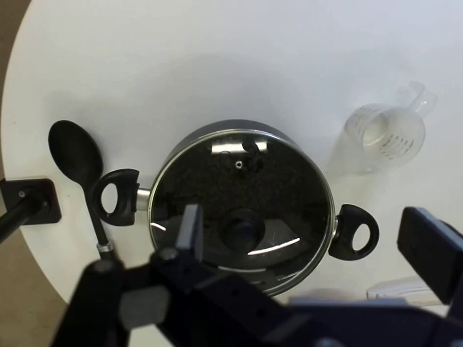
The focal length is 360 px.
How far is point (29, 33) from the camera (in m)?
0.500
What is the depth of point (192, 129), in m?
0.549
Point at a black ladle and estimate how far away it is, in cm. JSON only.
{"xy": [75, 150], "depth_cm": 52.2}
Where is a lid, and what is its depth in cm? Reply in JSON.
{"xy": [254, 246], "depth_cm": 44.2}
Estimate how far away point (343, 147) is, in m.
0.563
